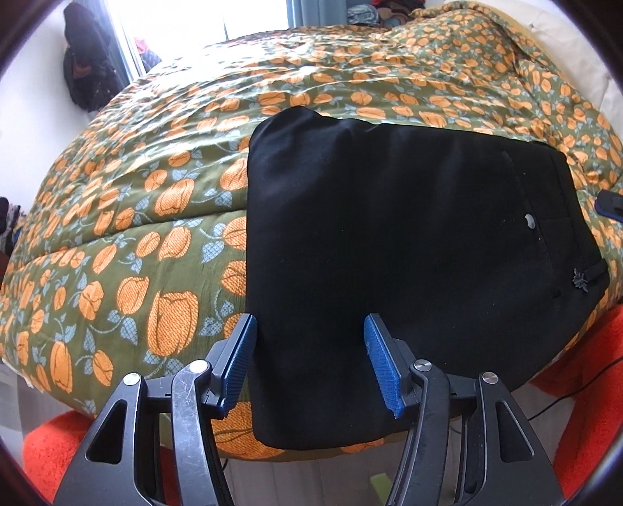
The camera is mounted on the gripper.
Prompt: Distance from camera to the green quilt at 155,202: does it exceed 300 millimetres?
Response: No

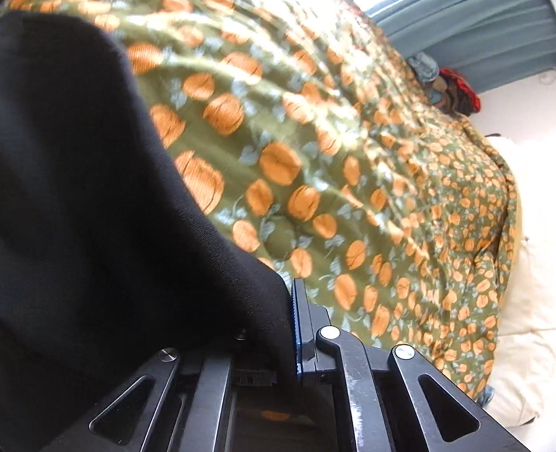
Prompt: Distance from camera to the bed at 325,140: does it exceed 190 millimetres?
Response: Yes

